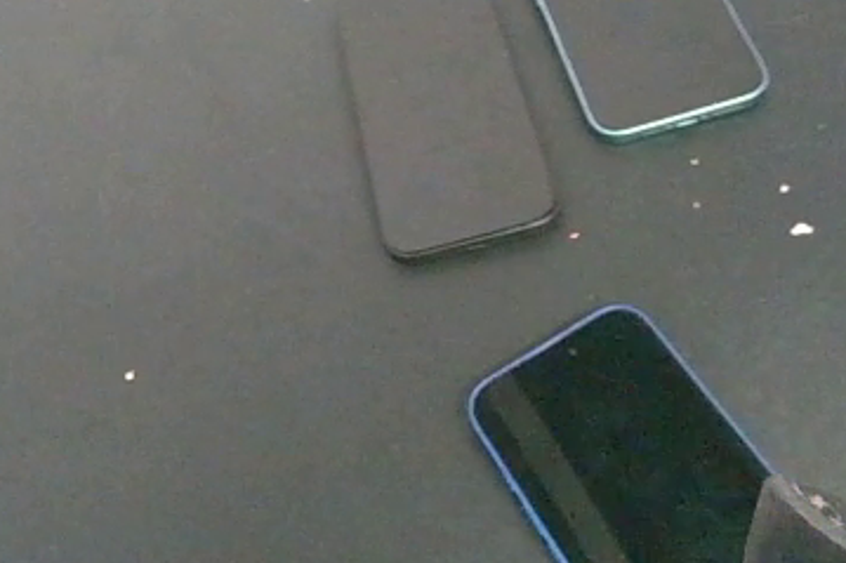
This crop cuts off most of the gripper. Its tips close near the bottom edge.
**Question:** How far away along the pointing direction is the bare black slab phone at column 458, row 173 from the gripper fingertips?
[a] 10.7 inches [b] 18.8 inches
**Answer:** a

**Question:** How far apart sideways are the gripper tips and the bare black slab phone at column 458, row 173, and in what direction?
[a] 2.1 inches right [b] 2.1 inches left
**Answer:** a

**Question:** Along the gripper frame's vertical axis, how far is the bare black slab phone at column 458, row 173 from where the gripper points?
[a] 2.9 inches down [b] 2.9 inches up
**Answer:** a

